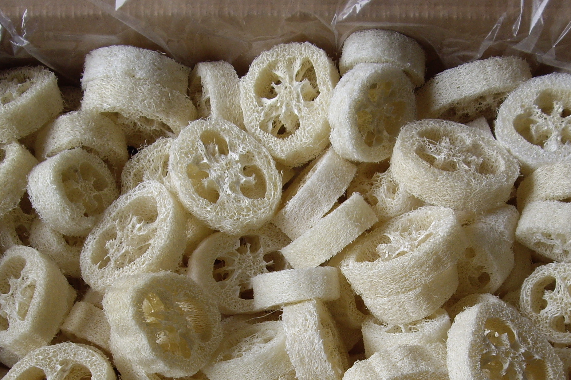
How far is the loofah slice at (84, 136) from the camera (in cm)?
72.0
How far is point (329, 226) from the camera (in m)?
0.74
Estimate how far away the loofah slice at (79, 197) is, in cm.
74.3
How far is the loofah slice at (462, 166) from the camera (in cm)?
69.0
